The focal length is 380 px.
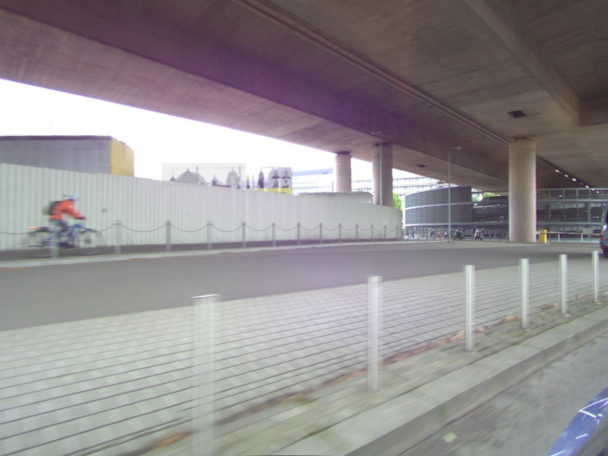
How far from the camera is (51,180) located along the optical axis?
466 inches

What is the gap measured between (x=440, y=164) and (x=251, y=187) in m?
32.6

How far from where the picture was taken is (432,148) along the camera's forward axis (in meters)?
40.8

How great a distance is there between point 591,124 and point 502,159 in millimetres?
26715

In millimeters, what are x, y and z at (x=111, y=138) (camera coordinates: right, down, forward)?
(-8075, -3636, 15465)

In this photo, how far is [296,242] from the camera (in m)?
18.0

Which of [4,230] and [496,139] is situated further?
[496,139]

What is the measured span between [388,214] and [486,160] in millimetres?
29719

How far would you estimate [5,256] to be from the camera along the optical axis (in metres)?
9.75

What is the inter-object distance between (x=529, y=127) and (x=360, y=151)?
15.1m

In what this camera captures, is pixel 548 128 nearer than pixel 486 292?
No

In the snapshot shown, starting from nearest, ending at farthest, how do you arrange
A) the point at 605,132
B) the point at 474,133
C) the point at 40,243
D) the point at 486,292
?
1. the point at 486,292
2. the point at 40,243
3. the point at 605,132
4. the point at 474,133

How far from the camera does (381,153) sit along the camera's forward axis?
30.5 meters

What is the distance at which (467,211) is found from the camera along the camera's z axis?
50.1 meters

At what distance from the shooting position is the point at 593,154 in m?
41.3

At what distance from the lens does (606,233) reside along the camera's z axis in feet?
55.5

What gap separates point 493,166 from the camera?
54.4 meters

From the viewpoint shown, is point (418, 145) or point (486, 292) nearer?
point (486, 292)

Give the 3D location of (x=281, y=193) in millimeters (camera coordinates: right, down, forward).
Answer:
(-1276, -1800, 20486)

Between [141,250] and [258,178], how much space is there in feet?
39.1

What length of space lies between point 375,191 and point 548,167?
4491 centimetres

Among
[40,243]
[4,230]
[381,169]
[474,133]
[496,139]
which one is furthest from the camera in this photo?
[496,139]

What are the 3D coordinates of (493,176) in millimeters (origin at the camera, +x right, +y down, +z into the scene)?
(27670, -7344, 56514)
